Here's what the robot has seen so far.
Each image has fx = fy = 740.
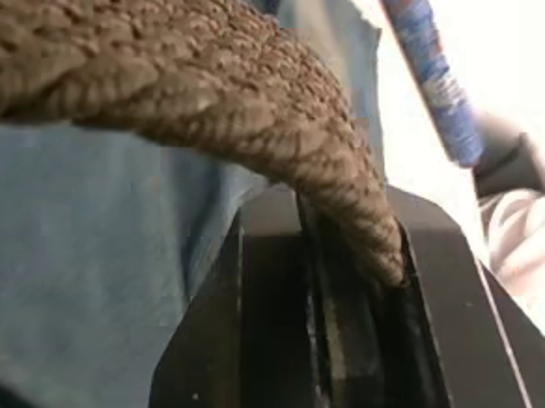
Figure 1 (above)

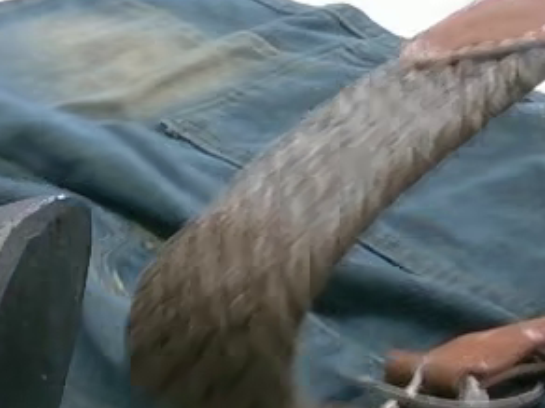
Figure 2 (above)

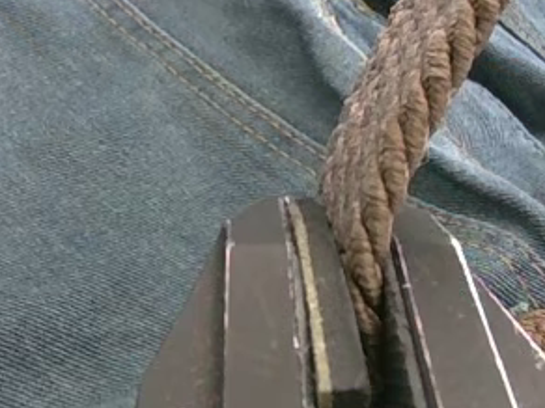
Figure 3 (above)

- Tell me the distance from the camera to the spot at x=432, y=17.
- 7.9 centimetres
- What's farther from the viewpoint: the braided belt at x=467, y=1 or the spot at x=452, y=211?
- the spot at x=452, y=211
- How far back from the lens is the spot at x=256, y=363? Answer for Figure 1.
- 6.2 centimetres
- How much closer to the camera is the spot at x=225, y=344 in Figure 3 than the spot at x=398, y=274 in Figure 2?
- 17.8 centimetres
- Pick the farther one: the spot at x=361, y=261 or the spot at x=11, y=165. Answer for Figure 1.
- the spot at x=11, y=165
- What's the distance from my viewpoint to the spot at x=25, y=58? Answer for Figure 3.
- 21.6 centimetres
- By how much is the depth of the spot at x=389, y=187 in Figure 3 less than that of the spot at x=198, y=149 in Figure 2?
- 25.3 centimetres
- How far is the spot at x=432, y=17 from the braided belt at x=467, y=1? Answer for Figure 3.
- 0.5 centimetres
